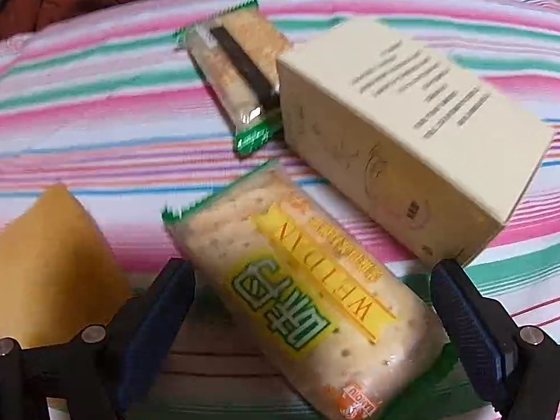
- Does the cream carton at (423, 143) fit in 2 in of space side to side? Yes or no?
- no
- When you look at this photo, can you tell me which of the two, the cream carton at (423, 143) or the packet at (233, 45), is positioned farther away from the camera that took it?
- the packet
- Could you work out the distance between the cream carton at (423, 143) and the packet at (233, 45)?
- 12.7 cm
